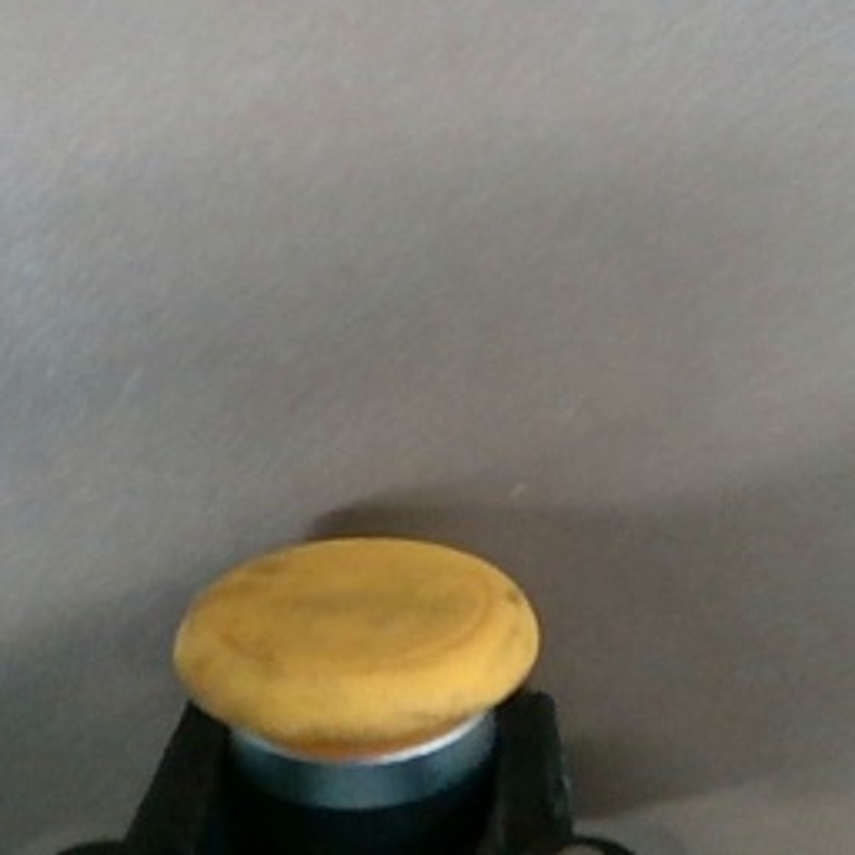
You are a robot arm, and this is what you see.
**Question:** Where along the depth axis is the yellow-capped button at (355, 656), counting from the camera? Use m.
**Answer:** 0.136

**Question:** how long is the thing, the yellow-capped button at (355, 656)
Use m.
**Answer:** 0.040

